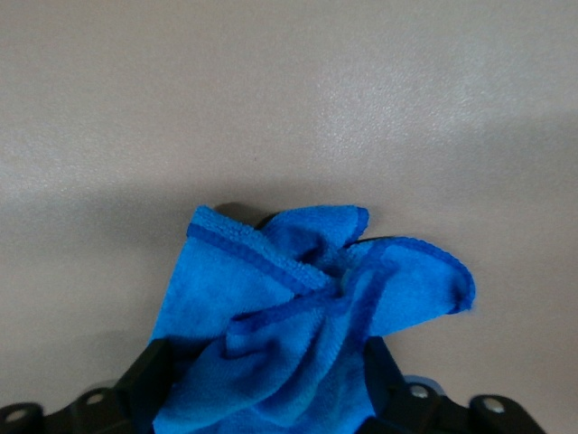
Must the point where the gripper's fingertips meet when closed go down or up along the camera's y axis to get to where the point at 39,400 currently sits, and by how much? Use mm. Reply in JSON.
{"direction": "down", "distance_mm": 28}

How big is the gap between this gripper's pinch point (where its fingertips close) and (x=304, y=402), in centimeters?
3.7

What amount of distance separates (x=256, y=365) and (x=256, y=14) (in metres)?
0.138

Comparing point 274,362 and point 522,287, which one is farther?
point 522,287

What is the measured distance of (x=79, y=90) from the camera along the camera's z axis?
14.6cm

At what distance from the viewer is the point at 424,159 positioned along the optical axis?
151mm

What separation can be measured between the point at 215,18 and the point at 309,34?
0.039 meters

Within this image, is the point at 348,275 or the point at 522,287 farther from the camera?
the point at 522,287

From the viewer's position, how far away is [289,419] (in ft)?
0.432

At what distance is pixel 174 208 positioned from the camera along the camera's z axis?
0.153 metres

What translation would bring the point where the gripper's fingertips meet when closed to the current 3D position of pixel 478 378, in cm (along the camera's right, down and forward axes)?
(10.1, 1.7, 0.3)

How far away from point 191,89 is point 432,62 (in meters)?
0.101

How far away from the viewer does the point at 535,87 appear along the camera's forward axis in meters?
0.147

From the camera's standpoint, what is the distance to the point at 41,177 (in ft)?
0.495

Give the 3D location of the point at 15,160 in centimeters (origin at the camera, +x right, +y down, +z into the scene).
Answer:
(-11.9, -2.5, 15.0)

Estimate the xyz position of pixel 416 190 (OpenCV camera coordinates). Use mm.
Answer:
(55, -12, 153)

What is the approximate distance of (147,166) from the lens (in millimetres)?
151

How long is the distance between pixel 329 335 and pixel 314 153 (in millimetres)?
75

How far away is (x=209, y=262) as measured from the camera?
5.07 inches

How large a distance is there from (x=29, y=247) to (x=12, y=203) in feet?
0.067

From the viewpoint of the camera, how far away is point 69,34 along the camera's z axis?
142 mm

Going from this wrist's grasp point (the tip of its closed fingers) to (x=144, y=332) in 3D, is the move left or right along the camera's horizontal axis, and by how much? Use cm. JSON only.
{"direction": "left", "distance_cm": 5.7}

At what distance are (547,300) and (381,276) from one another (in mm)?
87

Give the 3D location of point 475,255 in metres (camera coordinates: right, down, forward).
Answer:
(0.084, 0.017, 0.158)
